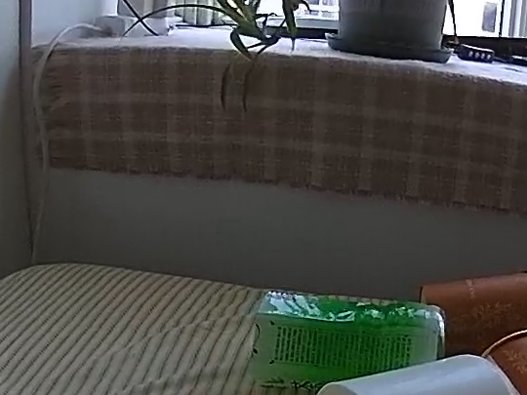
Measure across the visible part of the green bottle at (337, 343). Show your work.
Real size ~ 11.4 cm
Endpoints: (253, 337), (442, 352)
Apparent size = sqrt((442 - 253)**2 + (352 - 337)**2) = 190 px
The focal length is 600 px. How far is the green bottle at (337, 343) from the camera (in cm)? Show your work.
Distance = focal length * real size / apparent size = 600 * 11.4 / 190 = 36.0 cm
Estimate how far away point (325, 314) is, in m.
0.363
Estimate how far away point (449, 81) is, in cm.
53.3
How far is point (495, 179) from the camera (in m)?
0.558
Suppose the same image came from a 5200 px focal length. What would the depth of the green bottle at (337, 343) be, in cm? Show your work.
Distance = focal length * real size / apparent size = 5200 * 11.4 / 190 = 312.0 cm
